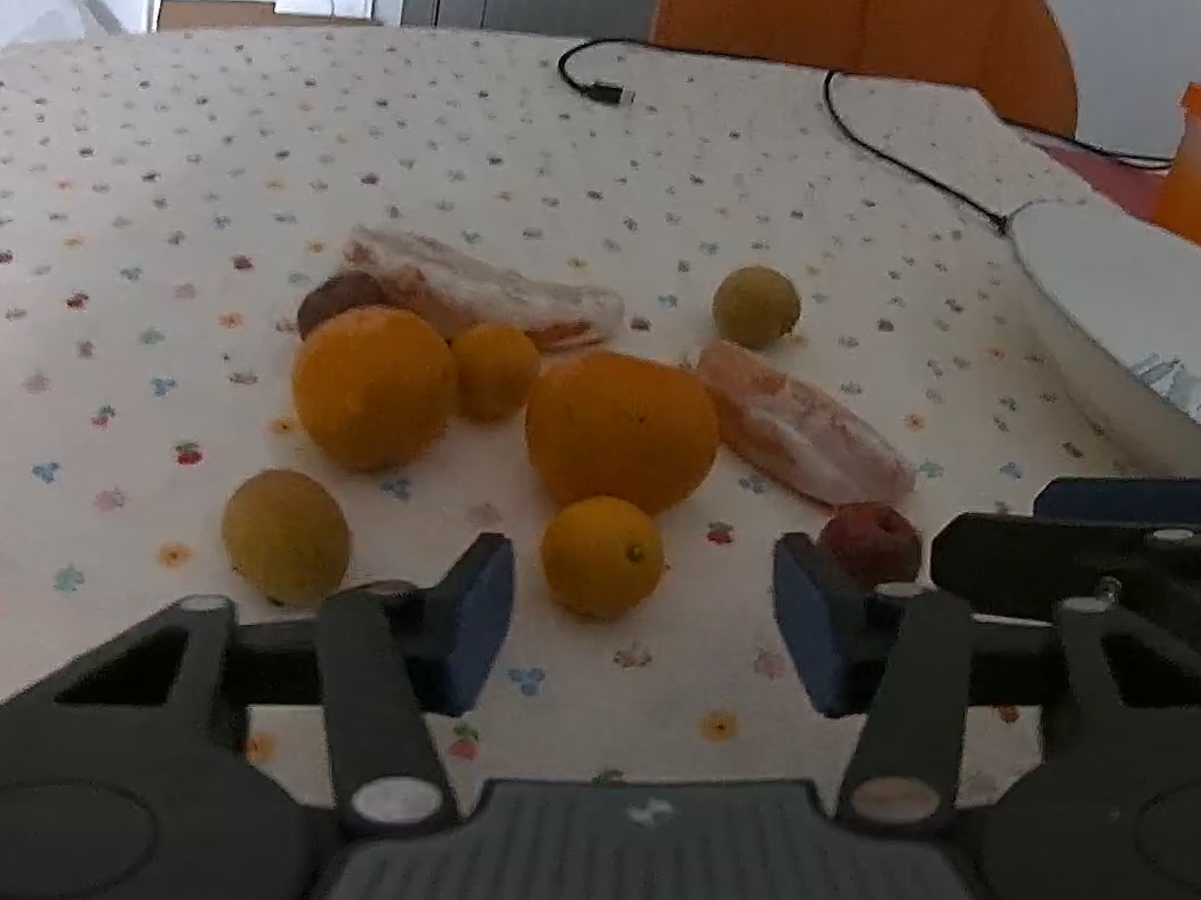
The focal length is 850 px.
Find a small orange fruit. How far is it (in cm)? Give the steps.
Location: (374, 378)
Endpoints: (317, 328), (432, 443)
Span in the image = √((432 - 317)² + (443 - 328)²) = 163 px
True span ≈ 3.8 cm
Distance from the camera = focal length × true span / span in the image = 850 × 3.8 / 163 = 19.8 cm
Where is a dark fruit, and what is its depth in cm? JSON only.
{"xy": [870, 538], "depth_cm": 18.4}
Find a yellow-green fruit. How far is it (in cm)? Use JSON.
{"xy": [286, 533], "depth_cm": 15.0}
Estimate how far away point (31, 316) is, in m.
0.204
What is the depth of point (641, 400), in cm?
18.5
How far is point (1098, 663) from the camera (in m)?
0.076
